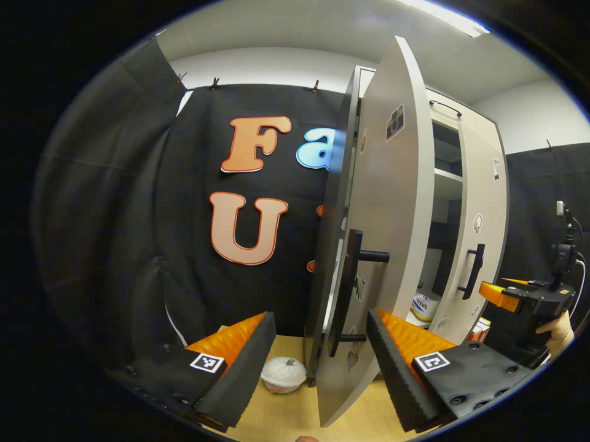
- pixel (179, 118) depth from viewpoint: 745 millimeters
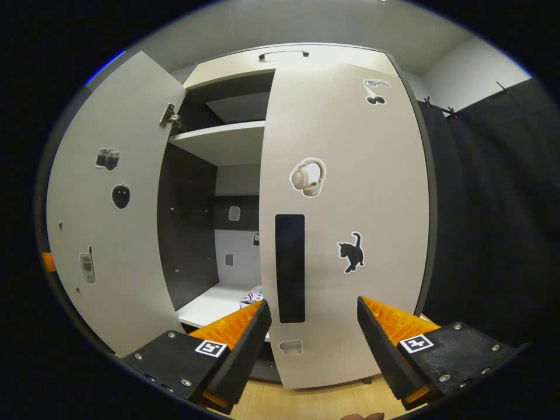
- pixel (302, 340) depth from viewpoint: 196 millimeters
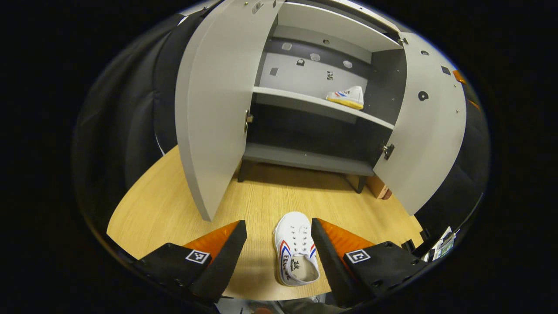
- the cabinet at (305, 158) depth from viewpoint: 406 millimeters
